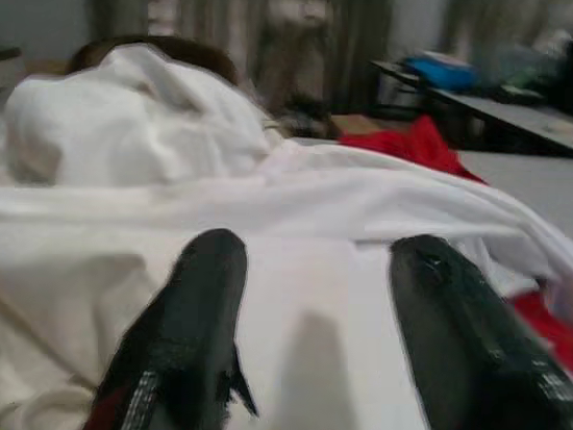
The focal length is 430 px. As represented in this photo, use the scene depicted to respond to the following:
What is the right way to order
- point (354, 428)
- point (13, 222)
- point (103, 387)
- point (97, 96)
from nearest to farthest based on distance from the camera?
1. point (103, 387)
2. point (354, 428)
3. point (13, 222)
4. point (97, 96)

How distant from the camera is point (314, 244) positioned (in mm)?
190

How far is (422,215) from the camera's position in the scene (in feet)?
0.728

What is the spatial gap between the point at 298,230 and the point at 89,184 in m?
0.111

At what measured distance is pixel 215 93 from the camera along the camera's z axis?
0.274 m

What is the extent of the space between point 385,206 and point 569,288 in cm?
13.7

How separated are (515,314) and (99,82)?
0.807ft

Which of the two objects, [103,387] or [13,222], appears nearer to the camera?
[103,387]

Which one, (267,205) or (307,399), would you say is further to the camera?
(267,205)

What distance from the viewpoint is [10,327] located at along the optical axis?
0.154m

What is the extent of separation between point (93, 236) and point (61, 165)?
0.297 feet

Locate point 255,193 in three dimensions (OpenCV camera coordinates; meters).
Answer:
(-0.015, -0.010, 0.207)

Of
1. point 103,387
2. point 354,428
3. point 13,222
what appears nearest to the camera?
point 103,387

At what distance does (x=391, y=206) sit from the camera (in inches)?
8.55

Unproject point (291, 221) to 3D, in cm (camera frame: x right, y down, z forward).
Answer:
(0.2, 0.3, 20.0)

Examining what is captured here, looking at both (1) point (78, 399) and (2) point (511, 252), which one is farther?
(2) point (511, 252)

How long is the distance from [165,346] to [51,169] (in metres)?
0.204

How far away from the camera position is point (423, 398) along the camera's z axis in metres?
0.080

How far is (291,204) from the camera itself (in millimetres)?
204

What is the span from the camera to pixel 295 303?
0.480 ft

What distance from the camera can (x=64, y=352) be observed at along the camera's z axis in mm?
142

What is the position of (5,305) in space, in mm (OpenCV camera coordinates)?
(-105, 34, 156)
